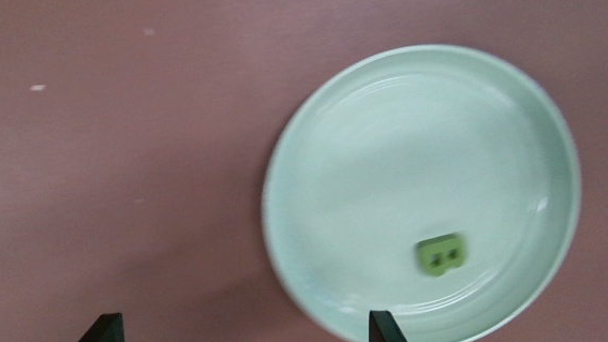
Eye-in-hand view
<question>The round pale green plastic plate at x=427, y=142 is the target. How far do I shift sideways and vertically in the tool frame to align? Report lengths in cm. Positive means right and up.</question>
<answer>11.4, 6.4</answer>
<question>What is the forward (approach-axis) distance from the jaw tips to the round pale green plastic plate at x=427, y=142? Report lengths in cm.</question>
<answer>11.9</answer>
